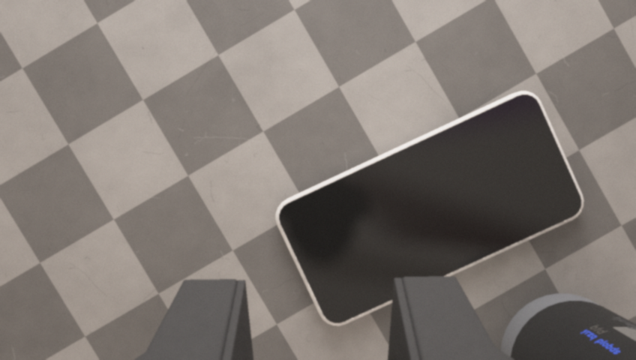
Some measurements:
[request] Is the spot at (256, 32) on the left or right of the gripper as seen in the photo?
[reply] left
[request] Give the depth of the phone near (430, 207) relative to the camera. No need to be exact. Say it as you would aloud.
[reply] twenty-eight centimetres
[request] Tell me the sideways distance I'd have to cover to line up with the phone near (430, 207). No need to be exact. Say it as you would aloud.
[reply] right six centimetres
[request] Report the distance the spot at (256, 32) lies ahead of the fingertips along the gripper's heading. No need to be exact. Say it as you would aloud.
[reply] twenty-three centimetres
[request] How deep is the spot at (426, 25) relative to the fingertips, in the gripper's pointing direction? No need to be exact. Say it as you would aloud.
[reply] twenty-three centimetres
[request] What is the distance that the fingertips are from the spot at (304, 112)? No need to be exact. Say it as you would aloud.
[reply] twenty-one centimetres
